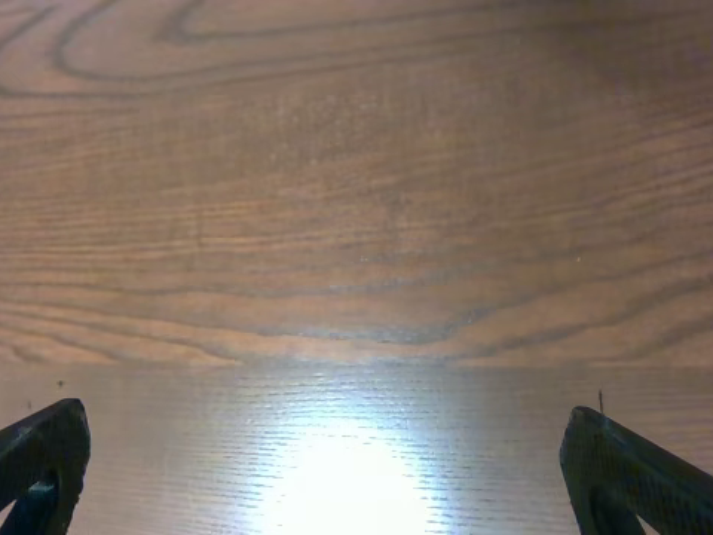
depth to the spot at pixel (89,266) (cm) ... 36.2
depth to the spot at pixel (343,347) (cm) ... 31.3
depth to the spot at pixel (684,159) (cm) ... 26.9
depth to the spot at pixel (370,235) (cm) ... 30.9
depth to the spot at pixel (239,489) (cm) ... 33.0
